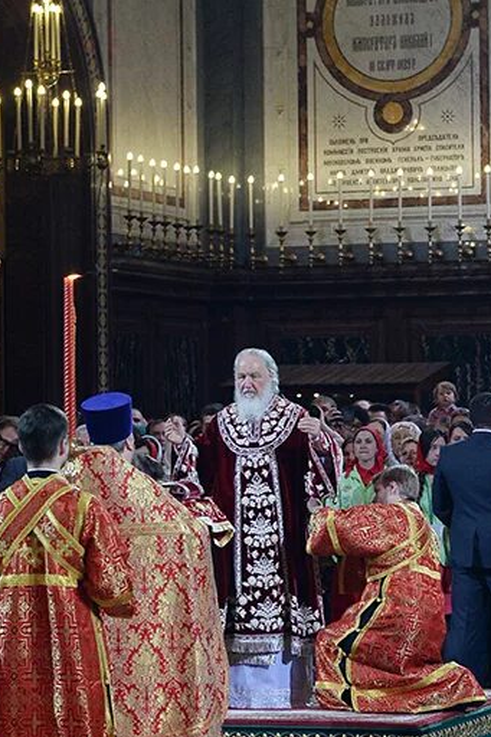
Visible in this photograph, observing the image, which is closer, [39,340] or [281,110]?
[39,340]

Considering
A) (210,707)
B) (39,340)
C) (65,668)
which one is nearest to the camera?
(65,668)

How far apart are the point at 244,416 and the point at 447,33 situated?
1095 centimetres

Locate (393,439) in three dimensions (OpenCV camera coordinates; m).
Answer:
(0.76, 0.37, 13.71)

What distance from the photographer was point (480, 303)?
22421mm

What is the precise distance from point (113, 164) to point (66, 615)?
12.8m

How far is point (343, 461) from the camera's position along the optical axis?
14054mm

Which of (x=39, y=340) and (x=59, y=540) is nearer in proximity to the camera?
(x=59, y=540)

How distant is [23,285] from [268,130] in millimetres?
3965

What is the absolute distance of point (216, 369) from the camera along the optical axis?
22936mm

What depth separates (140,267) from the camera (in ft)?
69.7

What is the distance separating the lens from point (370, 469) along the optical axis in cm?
1429

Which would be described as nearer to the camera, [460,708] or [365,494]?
[460,708]

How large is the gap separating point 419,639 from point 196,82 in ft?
40.1

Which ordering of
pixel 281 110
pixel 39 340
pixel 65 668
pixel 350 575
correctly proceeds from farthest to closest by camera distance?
pixel 281 110 → pixel 39 340 → pixel 350 575 → pixel 65 668

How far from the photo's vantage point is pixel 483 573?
43.1 ft

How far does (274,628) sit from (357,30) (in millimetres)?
11297

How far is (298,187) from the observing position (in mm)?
22998

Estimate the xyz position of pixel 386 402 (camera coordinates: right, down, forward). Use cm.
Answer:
(115, 28, 2161)

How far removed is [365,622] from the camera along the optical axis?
37.3 feet

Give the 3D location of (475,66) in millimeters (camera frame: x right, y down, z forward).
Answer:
(1959, -2566, 22631)

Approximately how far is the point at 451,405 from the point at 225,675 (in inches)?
300

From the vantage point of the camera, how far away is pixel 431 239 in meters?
22.5
